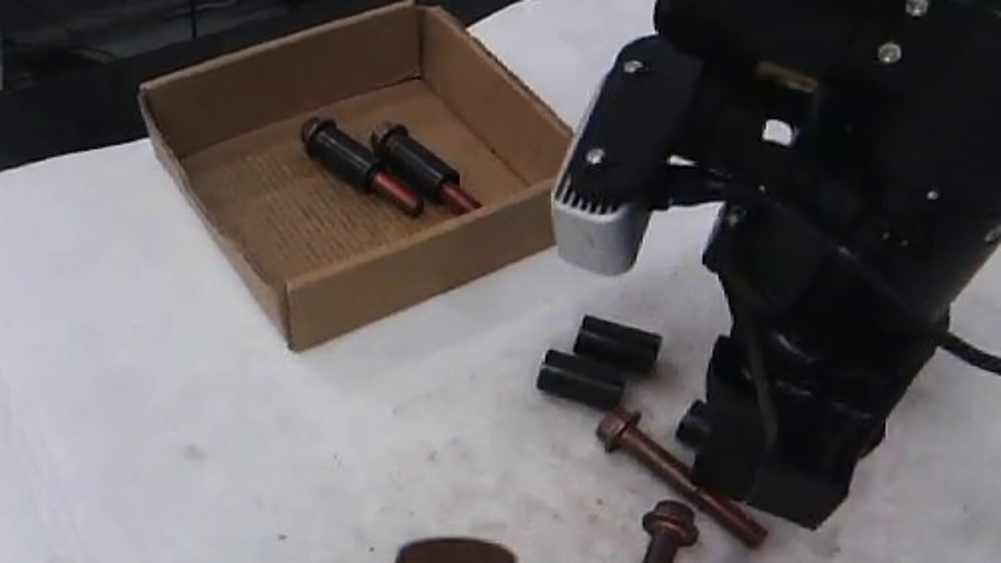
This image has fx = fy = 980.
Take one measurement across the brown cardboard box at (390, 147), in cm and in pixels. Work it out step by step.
Actual size ≈ 16.4 cm
Edges: (208, 223), (528, 91)
Apparent size = √((528 - 208)² + (223 - 91)²) = 346 px
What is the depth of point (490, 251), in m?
0.437
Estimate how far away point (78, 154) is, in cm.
49.1
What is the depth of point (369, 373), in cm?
41.2
